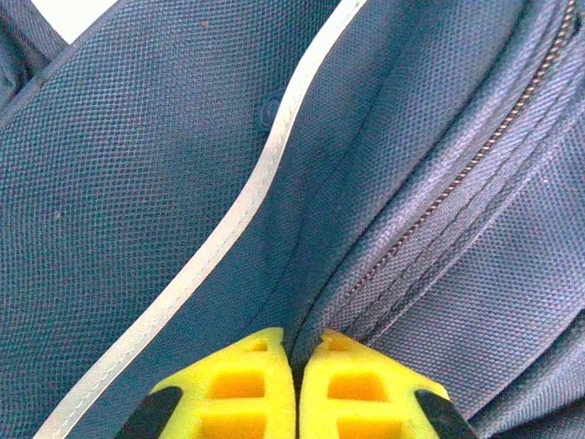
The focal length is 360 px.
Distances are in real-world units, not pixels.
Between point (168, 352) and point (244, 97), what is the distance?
95mm

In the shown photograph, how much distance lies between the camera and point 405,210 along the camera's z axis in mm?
75

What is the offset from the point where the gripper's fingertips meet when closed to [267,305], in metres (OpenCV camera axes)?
(-0.009, -0.007, 0.020)

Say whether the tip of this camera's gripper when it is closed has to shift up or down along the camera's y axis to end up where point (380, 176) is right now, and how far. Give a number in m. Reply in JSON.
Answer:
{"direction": "up", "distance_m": 0.043}

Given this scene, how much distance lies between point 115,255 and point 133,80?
0.213ft

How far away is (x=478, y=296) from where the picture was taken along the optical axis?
0.300 ft

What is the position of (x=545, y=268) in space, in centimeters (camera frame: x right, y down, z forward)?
(6.5, 1.3, 9.0)

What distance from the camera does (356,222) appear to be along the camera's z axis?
0.078 metres

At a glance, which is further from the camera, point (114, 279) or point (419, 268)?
point (114, 279)

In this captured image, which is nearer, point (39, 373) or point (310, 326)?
point (310, 326)

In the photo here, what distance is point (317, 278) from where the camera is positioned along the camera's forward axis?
8.1cm

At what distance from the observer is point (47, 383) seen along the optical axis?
0.381 ft

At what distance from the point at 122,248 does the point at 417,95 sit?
0.106 meters

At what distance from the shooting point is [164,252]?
0.412ft

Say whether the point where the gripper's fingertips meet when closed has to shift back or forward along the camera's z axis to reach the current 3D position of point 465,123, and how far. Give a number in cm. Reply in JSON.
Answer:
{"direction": "back", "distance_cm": 1.9}

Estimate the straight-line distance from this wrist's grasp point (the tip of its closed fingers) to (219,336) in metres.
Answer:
0.038

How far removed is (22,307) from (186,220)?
63 millimetres

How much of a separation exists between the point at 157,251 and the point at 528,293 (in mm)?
114

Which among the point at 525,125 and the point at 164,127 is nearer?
the point at 525,125

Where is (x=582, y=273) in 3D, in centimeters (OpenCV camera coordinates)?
(7.3, 1.4, 8.9)

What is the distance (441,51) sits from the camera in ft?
0.249

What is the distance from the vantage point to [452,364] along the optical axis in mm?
91

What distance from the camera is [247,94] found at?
0.434 ft

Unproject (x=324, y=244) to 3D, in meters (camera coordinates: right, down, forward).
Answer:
(0.008, 0.006, 0.083)

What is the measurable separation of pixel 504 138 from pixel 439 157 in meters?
0.018
